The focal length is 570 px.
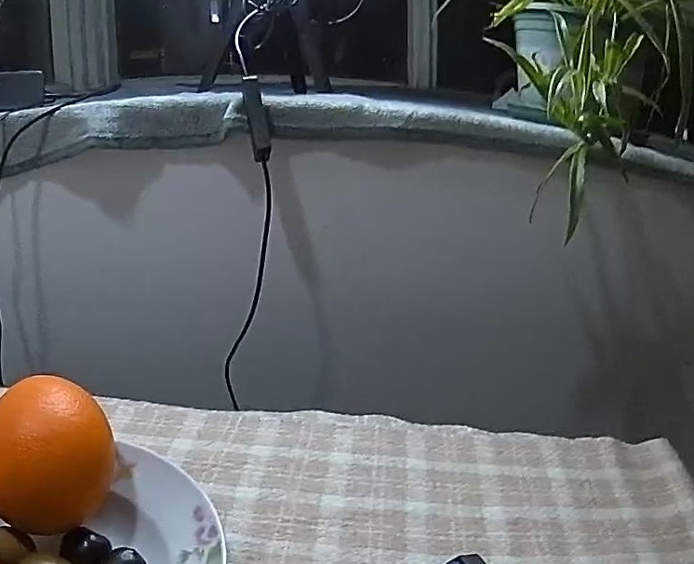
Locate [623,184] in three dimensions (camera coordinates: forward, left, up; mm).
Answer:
(467, -250, 95)

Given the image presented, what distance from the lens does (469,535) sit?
0.933 feet

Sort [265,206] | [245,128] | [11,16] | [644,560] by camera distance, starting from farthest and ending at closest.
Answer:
[11,16]
[265,206]
[245,128]
[644,560]

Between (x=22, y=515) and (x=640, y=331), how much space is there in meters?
0.536

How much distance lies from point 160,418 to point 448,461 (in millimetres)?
189

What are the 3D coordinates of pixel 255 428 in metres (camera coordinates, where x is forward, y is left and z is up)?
(0.354, 0.058, -0.093)

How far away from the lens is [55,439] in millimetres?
213

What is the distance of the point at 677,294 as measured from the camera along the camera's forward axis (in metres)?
0.499

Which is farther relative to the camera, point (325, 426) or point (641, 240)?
point (641, 240)

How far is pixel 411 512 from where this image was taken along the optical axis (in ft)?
0.977

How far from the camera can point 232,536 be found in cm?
26.5

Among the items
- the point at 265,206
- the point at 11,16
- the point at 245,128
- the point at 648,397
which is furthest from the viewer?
the point at 11,16

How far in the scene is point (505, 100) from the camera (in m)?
0.569

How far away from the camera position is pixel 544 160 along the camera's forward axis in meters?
0.464

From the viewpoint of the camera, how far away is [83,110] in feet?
1.460

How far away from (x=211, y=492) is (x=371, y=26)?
1119mm

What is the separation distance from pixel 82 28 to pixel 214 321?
3.079 feet

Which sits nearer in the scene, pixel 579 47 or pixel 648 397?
pixel 579 47

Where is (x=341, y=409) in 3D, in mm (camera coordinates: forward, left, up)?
(551, 4, -122)

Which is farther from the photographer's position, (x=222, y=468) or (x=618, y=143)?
(x=618, y=143)

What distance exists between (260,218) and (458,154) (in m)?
0.176

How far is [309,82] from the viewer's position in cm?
52.3
